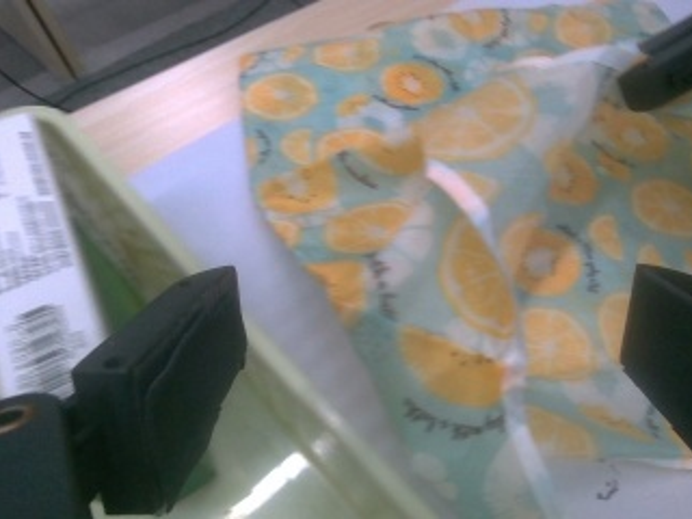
- Looking at this photo, what's the depth of pixel (284, 163), in cm? Round it. Number only.
= 29
- I'd like the distance from the camera to pixel (688, 70). Use cm. Round it. Number only.
= 20
- How far does the camera sit from the white barcoded box at (22, 247), in cm? Round it. Number only.
= 16
- How much distance separates the camera from pixel (394, 442), in cm? Round it. Number only.
= 22
- Which is farther away in this picture, pixel (524, 55) or pixel (33, 152)?
= pixel (524, 55)
